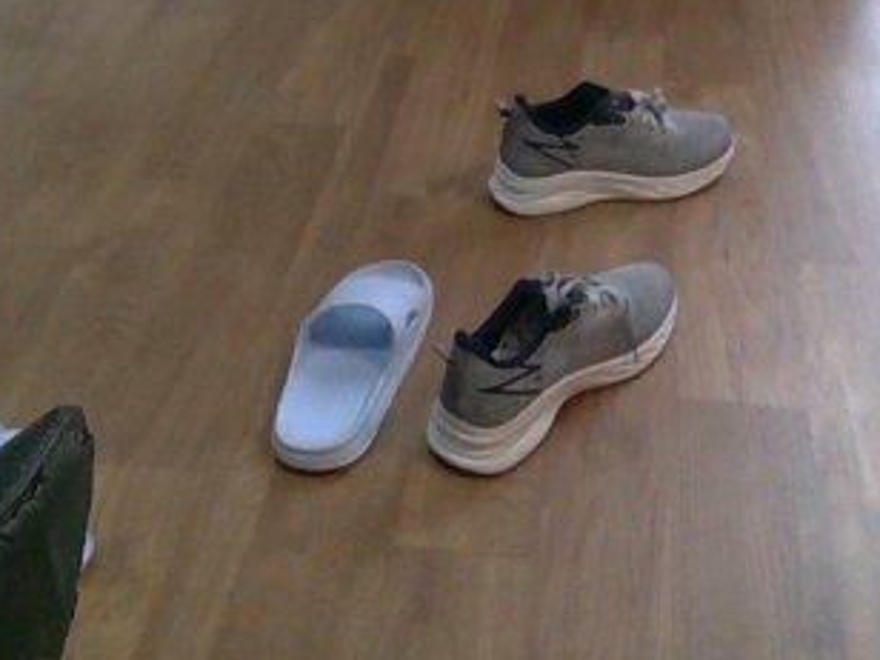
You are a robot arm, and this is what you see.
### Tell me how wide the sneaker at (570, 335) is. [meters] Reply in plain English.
The estimated width of the sneaker at (570, 335) is 0.082 meters.

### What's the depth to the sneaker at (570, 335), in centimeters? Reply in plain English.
From where the picture was taken, the sneaker at (570, 335) is about 81.9 centimeters away.

